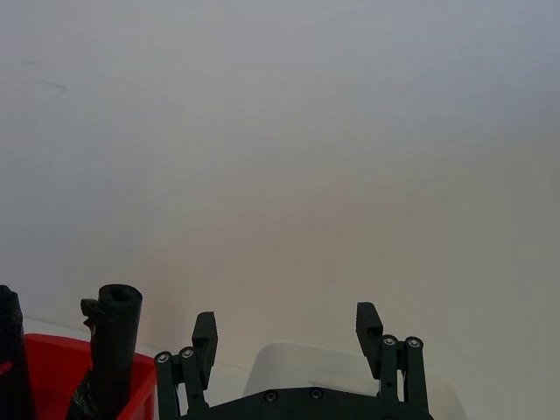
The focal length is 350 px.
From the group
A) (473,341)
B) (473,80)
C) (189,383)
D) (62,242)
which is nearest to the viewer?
(189,383)

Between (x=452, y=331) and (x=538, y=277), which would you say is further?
(x=452, y=331)

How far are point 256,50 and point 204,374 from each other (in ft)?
1.073

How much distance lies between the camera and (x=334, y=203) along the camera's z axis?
0.389 metres

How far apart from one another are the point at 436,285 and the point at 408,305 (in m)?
0.040

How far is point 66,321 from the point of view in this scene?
518 mm

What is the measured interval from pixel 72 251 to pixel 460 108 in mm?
516

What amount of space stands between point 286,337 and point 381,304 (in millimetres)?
131

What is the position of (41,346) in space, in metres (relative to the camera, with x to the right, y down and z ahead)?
(-0.271, 0.155, 0.389)

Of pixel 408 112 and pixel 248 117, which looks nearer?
pixel 408 112

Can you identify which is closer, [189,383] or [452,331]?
[189,383]

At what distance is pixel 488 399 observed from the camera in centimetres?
41.2

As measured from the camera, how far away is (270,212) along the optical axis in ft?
1.335

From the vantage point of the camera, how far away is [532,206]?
347mm

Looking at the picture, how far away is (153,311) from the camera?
0.480 meters

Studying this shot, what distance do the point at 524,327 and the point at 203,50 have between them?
0.470 m

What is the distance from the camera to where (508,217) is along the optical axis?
35.4cm

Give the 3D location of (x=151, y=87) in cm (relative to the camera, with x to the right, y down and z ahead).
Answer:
(-14.8, -14.2, 39.8)

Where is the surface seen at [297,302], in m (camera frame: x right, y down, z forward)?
(0.024, 0.115, 0.430)

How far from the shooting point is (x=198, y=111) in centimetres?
39.4

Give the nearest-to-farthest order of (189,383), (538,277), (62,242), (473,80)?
(189,383)
(473,80)
(538,277)
(62,242)

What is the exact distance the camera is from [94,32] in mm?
396

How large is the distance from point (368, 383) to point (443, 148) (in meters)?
0.250
